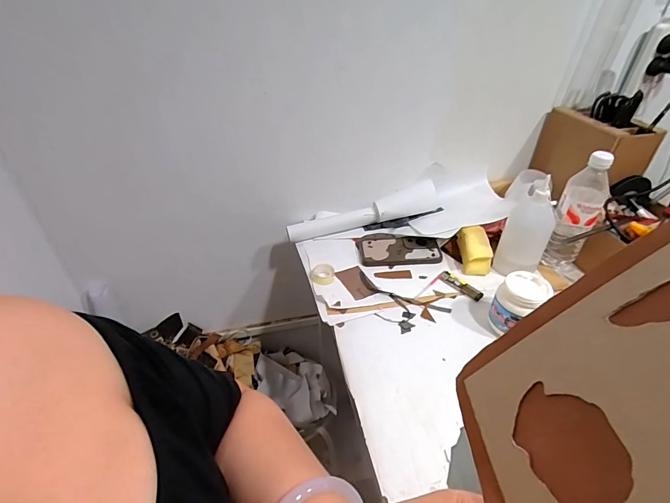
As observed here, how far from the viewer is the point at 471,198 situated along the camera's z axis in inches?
33.54

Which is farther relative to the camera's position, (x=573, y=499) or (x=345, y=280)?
(x=345, y=280)

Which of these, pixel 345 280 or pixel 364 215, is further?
pixel 364 215

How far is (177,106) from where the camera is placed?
0.514 m

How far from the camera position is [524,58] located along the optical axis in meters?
0.755

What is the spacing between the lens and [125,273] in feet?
2.801

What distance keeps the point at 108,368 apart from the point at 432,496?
221mm

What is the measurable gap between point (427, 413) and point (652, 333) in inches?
15.01

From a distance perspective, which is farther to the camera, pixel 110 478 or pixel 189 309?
pixel 189 309

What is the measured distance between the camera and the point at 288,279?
0.968m

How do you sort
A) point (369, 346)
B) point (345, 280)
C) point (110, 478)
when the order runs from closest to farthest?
point (110, 478)
point (369, 346)
point (345, 280)

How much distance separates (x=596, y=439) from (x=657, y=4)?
3.154 ft

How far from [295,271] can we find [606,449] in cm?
82.3

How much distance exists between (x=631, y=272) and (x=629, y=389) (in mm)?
54

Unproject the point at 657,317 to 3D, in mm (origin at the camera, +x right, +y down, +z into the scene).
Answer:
(142, 29, 161)

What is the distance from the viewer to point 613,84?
2.558 ft

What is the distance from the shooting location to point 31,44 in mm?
380

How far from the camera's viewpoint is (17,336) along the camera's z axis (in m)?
0.205

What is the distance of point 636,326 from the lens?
6.59 inches

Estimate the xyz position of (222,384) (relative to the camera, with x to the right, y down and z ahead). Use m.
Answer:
(-0.113, 0.133, 0.368)

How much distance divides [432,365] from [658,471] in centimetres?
41.7

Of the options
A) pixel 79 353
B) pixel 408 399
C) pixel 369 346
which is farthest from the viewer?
pixel 369 346

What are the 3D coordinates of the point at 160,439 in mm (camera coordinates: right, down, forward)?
(-115, 124, 241)
